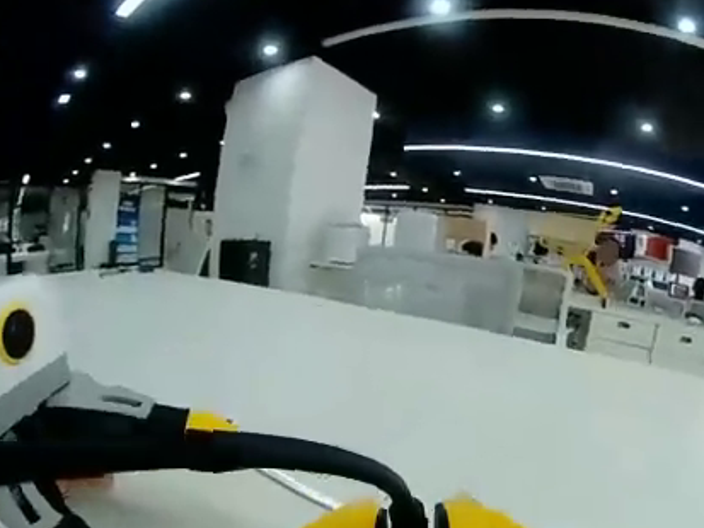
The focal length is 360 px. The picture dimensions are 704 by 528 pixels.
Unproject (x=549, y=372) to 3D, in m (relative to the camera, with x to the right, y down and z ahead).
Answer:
(0.288, 0.153, 0.454)

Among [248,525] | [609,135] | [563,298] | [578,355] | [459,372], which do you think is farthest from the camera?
[609,135]

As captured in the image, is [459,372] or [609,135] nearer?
[459,372]

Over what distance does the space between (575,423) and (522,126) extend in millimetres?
4406

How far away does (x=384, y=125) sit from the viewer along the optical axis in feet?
15.51

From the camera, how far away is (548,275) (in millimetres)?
1722

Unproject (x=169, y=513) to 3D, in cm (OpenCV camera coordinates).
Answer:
(-11.5, 13.6, 15.5)

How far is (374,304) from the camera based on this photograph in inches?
36.39

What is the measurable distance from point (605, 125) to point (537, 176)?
5.356 ft

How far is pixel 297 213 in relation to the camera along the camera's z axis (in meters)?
2.79

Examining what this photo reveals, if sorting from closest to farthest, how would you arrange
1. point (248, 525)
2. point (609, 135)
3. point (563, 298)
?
1. point (248, 525)
2. point (563, 298)
3. point (609, 135)

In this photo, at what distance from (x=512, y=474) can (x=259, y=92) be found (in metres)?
3.35

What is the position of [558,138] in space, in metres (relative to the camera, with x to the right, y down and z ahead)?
(2.479, -1.698, 3.833)

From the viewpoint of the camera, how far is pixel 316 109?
2776mm

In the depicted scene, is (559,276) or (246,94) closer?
(559,276)

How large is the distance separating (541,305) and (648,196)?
4450mm

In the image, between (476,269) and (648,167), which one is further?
(648,167)

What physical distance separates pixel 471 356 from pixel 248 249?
223.8 cm

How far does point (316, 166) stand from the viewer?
2.88 meters

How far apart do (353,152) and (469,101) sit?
1.54 m

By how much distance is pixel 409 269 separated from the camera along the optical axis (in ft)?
2.94

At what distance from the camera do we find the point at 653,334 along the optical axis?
1.42 metres

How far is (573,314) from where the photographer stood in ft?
6.11
